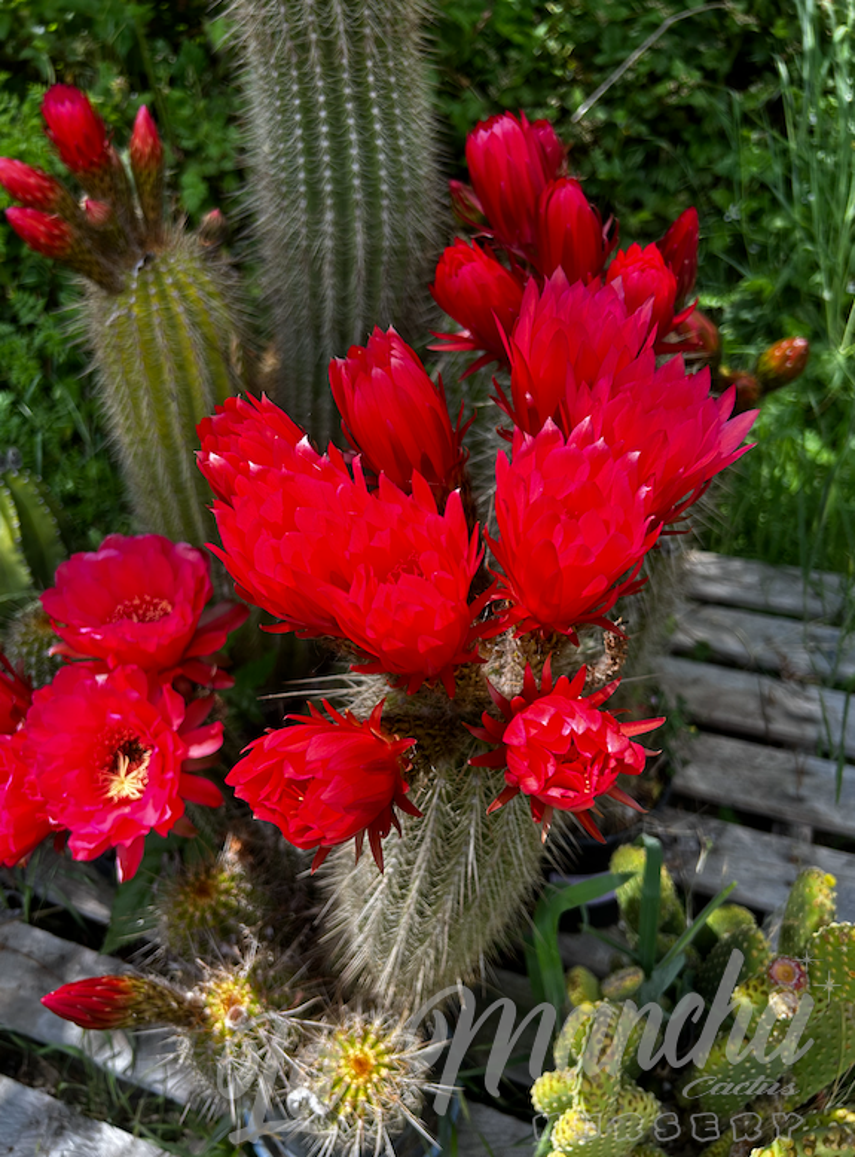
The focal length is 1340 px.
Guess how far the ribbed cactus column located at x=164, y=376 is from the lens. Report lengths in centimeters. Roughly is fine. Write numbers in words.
eighty-two centimetres
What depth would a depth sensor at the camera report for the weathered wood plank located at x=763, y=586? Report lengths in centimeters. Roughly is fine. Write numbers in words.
one hundred eleven centimetres
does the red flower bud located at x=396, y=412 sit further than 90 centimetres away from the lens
no
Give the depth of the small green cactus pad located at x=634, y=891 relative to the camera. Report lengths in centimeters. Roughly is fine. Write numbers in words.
seventy-six centimetres
